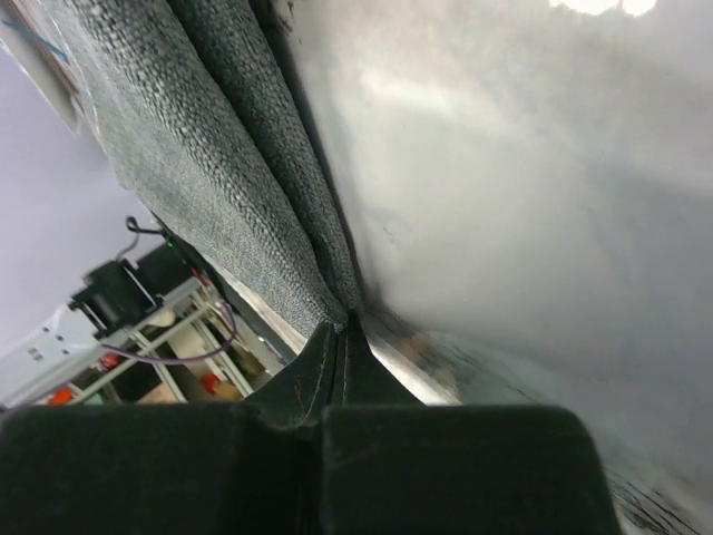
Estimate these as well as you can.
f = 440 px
viewer distance to point (380,247)	102 millimetres
straight-line distance point (273,136) to point (257,385)	2699 millimetres
viewer distance to point (352,358)	104 millimetres
